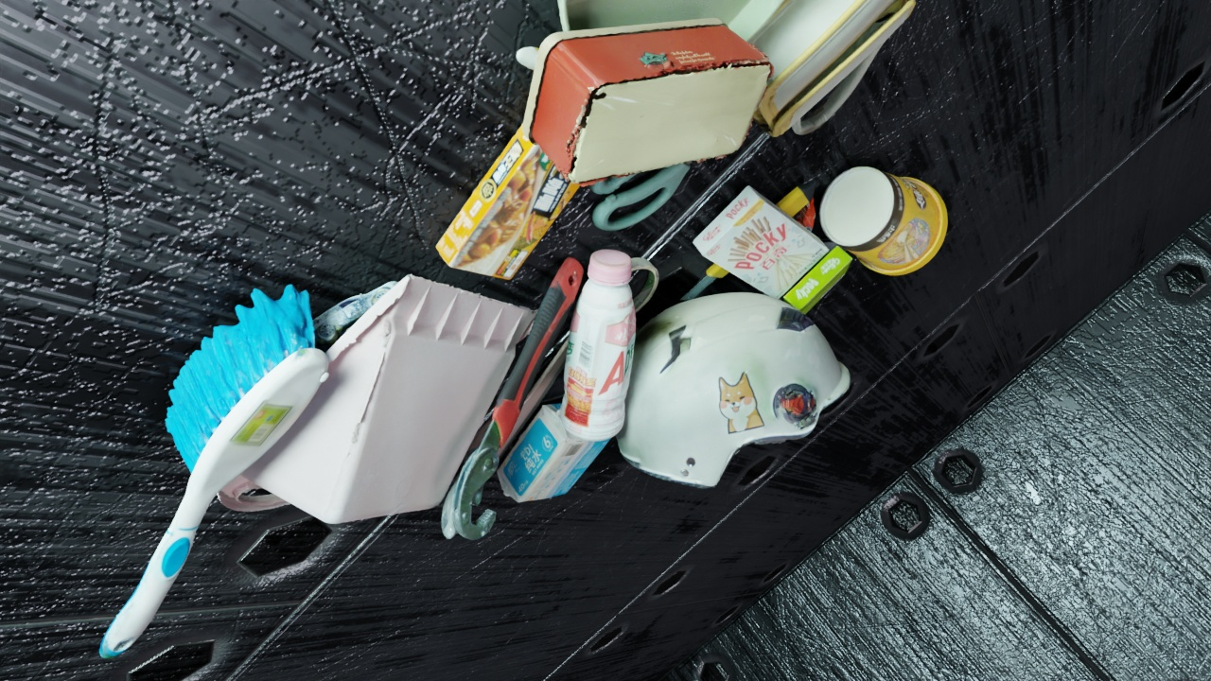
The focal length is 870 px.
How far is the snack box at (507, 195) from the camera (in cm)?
68.9
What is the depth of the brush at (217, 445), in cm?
64.7
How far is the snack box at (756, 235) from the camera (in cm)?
95.2
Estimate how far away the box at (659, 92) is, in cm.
61.8
